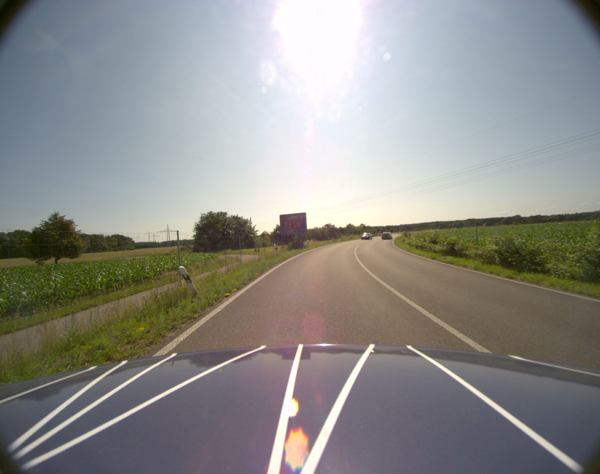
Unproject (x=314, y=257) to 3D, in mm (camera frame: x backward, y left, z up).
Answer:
(-15365, -941, -1308)

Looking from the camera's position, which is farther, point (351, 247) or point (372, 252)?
point (351, 247)

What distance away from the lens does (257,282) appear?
7.56m

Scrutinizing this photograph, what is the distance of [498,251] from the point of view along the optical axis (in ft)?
29.4

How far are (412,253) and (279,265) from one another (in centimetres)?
1125

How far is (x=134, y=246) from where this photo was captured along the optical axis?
4.72 metres

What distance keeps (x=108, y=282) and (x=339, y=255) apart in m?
13.7

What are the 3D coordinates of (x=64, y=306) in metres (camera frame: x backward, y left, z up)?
(-8.21, 9.24, -2.62)

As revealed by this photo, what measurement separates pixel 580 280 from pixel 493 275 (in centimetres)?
206

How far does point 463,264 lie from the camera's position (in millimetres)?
10444

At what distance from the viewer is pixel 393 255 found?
51.0 feet

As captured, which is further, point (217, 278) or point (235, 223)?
point (235, 223)

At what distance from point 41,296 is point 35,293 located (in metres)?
0.52

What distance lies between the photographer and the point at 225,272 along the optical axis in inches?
357

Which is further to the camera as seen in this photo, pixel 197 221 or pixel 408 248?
pixel 197 221

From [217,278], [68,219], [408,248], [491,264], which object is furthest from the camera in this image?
[68,219]

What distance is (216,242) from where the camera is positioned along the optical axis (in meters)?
44.5

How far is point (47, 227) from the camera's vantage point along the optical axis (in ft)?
85.1

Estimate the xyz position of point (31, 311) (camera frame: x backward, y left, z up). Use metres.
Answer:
(-7.32, 9.39, -2.50)

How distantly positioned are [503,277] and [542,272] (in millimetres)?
1285

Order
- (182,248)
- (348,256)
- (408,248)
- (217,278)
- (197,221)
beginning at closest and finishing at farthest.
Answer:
(217,278) → (348,256) → (408,248) → (197,221) → (182,248)

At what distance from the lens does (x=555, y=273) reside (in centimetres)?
685

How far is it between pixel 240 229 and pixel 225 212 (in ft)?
22.2
